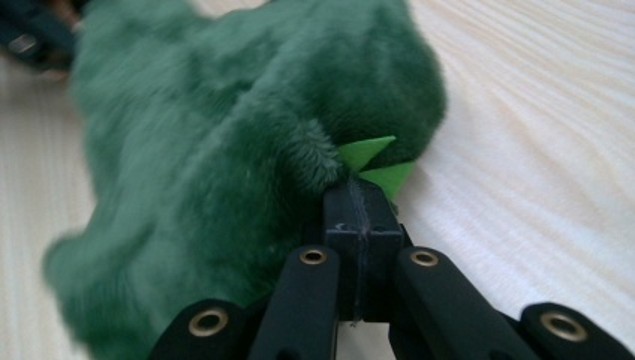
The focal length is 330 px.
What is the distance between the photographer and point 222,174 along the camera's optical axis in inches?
3.40

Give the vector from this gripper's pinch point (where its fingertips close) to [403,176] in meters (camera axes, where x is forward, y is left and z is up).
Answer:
(0.015, -0.025, 0.008)

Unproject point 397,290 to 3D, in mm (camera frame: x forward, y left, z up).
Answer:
(72, -18, -24)

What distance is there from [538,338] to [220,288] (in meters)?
0.070

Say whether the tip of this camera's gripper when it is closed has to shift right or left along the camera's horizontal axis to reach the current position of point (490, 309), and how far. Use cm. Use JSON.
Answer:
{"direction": "right", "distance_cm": 2.0}

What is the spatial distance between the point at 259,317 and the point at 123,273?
0.052 m

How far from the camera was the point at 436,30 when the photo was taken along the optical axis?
179 mm

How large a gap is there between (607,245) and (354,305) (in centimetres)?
10.3

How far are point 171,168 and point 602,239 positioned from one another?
0.149 metres

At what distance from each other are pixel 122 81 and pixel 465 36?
6.52 inches

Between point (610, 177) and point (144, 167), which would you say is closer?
point (144, 167)

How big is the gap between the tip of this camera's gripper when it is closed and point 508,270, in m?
0.067

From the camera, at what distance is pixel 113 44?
13.0 centimetres

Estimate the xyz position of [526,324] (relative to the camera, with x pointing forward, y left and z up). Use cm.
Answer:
(5.4, -3.5, -2.4)

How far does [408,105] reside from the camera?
0.102 m

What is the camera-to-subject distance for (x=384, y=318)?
77 mm

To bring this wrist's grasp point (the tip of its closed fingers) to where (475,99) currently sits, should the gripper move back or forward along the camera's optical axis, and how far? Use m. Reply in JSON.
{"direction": "forward", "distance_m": 0.041}

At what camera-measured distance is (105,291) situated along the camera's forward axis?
0.089 m

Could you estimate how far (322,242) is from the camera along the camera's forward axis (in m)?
0.078

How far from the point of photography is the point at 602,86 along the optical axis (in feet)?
0.474

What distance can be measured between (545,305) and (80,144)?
230 mm

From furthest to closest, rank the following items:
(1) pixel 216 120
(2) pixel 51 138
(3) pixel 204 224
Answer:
(2) pixel 51 138
(1) pixel 216 120
(3) pixel 204 224

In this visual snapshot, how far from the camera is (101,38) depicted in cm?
13.0

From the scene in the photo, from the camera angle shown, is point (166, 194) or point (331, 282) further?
point (166, 194)

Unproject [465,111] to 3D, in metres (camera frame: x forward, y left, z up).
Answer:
(0.152, -0.069, 0.032)

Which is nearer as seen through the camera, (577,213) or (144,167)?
(144,167)

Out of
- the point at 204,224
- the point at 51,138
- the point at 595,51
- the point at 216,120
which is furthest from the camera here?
the point at 51,138
